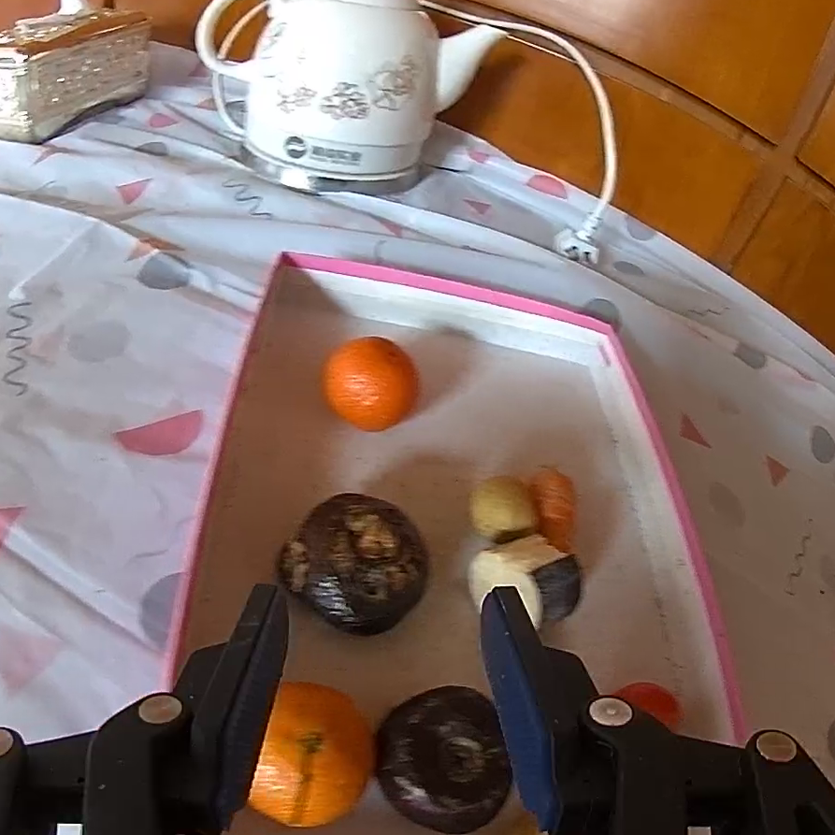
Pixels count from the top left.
The smaller orange at pixel (367, 377) — how wide is it in reality in meters?
=> 0.038 meters.
Work out how far the silver tissue box is from the camera's viewpoint. Give it in meters.
=> 0.343 meters.
